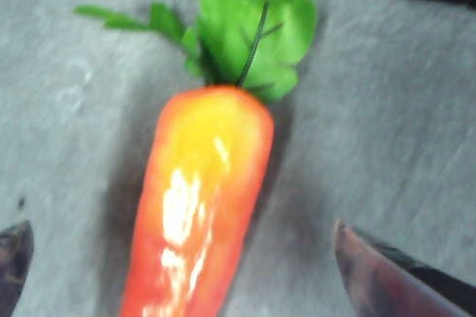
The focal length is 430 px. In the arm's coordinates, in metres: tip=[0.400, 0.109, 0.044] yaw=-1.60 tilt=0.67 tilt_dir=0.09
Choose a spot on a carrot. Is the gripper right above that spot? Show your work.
Carrot: at (198, 198)
Spot straight below the gripper: (186, 232)
Error right in the image ~ 0.005 m
Error up in the image ~ 0.009 m
Image right, in the arm's axes = (cos(yaw), sin(yaw)) = (cos(-1.60), sin(-1.60)) = (-0.029, -1.000)
Image up, in the arm's axes = (-sin(yaw), cos(yaw)) = (1.000, -0.029)
Move = error right * image right + error up * image up = 0.005 * (-0.029, -1.000) + 0.009 * (1.000, -0.029) = (0.009, -0.005) m
Goal = tip + move = (0.400, 0.109) + (0.009, -0.005) = (0.409, 0.104) m
Length of the move = sqrt(0.009**2 + (-0.005)**2) = 0.010 m
Lined up (within 0.02 m)? 0.010 < 0.02, so yes
